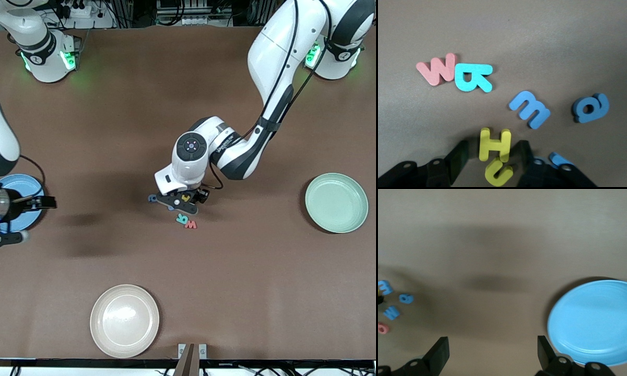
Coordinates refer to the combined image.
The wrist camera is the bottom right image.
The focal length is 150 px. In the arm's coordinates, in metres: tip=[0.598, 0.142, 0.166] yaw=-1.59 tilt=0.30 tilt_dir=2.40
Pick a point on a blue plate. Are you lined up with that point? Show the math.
Blue plate: at (590, 321)
Going straight down, the gripper lands at: (513, 285)
Offset right in the image ≈ 0.163 m
Offset up in the image ≈ -0.071 m
Image right, in the arm's axes = (cos(yaw), sin(yaw)) = (cos(-1.59), sin(-1.59)) = (-0.019, -1.000)
Image up, in the arm's axes = (-sin(yaw), cos(yaw)) = (1.000, -0.019)
Move = offset right × image right + offset up × image up = 0.163 × (-0.019, -1.000) + (-0.071) × (1.000, -0.019) = (-0.074, -0.162) m
Target = tip + move = (0.598, 0.142) + (-0.074, -0.162) = (0.524, -0.020) m
Distance to move = √((-0.074)² + (-0.162)²) = 0.178 m
Lined up (within 0.02 m)? 0.178 ≥ 0.02, so no
